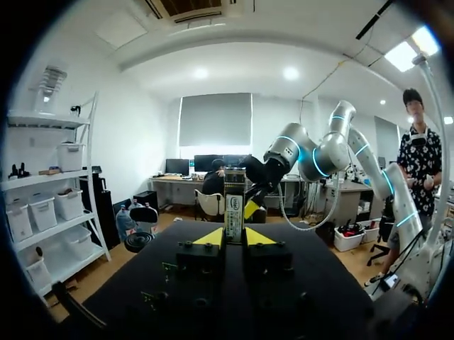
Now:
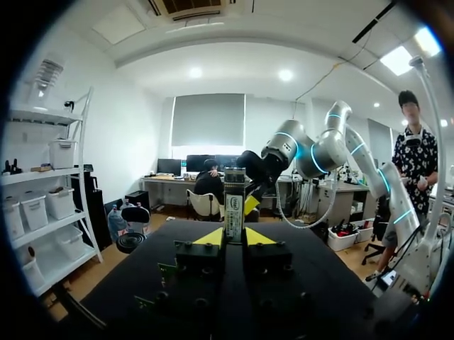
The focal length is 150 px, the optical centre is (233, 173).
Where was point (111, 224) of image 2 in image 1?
[120, 224]
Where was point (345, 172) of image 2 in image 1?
[352, 171]
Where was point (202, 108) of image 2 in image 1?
[209, 108]
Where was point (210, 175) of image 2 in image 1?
[217, 175]
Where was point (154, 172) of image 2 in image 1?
[163, 172]
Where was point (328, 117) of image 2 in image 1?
[332, 119]
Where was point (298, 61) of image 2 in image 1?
[302, 59]
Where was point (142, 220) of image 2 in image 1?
[150, 220]
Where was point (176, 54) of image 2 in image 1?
[180, 55]
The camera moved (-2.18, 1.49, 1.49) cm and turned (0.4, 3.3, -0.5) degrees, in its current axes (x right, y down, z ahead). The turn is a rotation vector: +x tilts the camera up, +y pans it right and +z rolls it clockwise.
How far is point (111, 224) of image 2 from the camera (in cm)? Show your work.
Match in image 1: (120, 224)
Lens distortion: too large to triangulate
Depth ≈ 134.6 cm
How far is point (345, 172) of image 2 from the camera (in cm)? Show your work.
Match in image 1: (352, 171)
Lens distortion: too large to triangulate
Depth ≈ 239.3 cm
